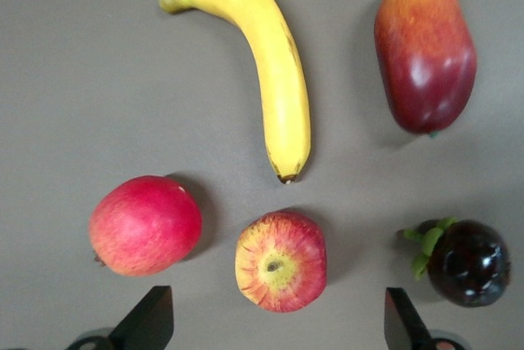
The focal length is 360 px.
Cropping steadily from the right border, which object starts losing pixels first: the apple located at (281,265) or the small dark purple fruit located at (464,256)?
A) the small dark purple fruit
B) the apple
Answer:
A
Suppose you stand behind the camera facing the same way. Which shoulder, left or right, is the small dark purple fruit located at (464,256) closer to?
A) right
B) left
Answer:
A
